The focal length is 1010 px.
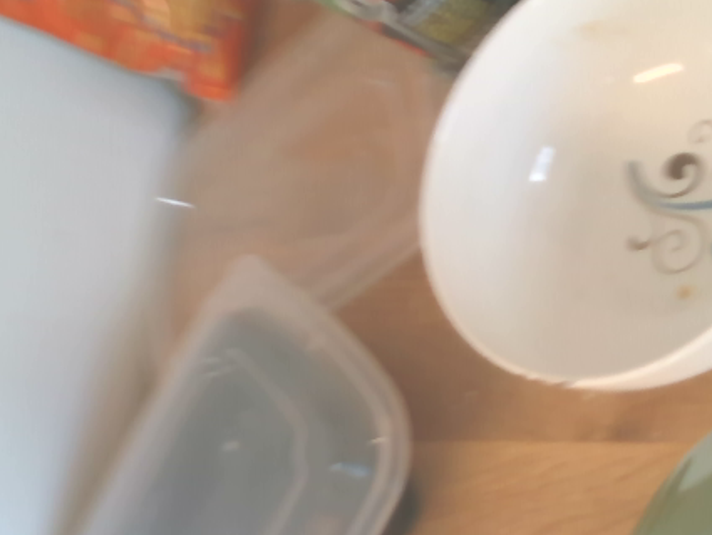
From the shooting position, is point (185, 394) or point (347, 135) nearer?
point (185, 394)

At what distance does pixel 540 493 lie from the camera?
377mm

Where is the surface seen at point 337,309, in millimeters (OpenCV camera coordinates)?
(-9, 20, 475)

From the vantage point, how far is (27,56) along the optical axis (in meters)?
0.56

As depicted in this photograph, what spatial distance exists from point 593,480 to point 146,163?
34.4 centimetres

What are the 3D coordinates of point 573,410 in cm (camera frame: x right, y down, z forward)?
(8.0, 5.3, 37.7)

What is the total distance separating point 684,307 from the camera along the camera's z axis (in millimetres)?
345

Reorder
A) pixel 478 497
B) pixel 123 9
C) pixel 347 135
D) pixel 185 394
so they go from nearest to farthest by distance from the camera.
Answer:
1. pixel 478 497
2. pixel 185 394
3. pixel 347 135
4. pixel 123 9

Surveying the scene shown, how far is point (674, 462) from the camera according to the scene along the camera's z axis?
346 mm

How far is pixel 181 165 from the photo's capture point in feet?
1.95

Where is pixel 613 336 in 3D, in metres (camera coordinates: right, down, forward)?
(0.086, 0.023, 0.344)

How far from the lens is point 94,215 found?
1.882 feet

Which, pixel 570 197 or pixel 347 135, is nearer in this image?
pixel 570 197

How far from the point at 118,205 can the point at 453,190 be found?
27.9cm

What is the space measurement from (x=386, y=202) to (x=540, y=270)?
119mm

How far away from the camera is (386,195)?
470 millimetres

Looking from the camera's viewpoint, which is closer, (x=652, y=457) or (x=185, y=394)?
(x=652, y=457)

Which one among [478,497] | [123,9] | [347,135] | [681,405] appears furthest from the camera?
[123,9]

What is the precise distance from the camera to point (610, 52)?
36.3 cm

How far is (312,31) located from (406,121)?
0.319 ft

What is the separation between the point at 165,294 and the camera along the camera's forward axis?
0.58m

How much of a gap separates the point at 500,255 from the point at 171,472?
174mm

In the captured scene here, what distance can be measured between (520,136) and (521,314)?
0.221 feet
